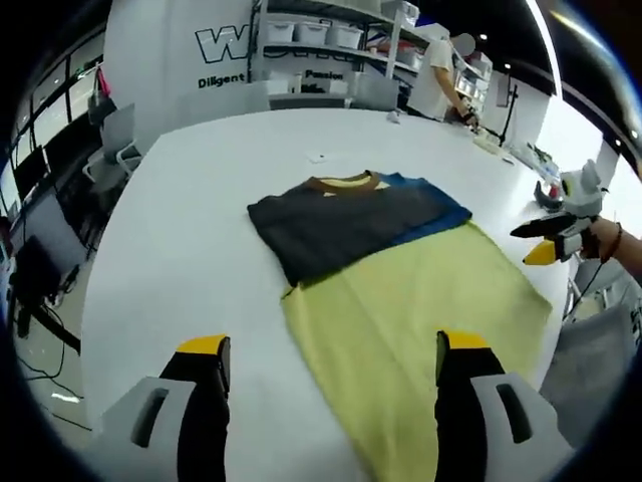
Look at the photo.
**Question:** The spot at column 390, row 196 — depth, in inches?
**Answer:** 13.3 inches from the camera.

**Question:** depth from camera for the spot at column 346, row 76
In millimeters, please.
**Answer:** Approximately 1957 millimeters.

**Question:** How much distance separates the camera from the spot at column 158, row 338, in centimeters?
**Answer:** It's 14.6 centimeters away.

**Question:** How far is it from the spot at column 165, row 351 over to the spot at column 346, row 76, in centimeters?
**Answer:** The distance is about 276.0 centimeters.

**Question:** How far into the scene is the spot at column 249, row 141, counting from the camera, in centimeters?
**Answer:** Maybe 50.6 centimeters.

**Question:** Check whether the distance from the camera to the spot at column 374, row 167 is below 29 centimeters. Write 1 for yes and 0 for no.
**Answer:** 0

